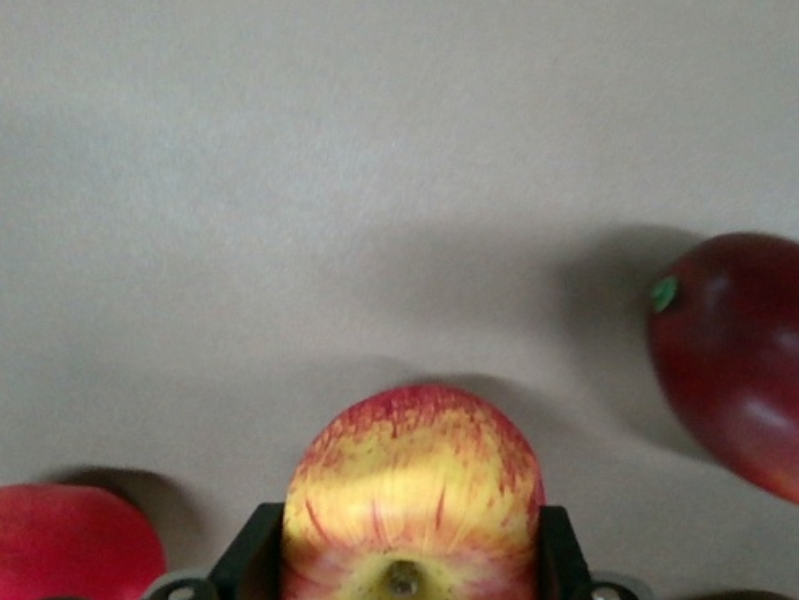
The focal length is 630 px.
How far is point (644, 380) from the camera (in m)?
0.20
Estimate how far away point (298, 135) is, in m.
0.20
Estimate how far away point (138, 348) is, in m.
0.21
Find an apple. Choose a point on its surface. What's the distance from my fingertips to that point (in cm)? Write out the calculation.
Where the fingertips would meet: pixel (410, 556), depth ≈ 16.4 cm
Apple: pixel (410, 587), depth ≈ 13.9 cm
Ahead = object depth − fingertip depth = 13.9 − 16.4 = -2.5 cm
Right of the fingertips ≈ 0.1 cm
Down from the fingertips ≈ -0.3 cm
Total distance = √(ahead² + right² + down²) = √((-2.5)² + 0.1² + (-0.3)²) = 2.5 cm
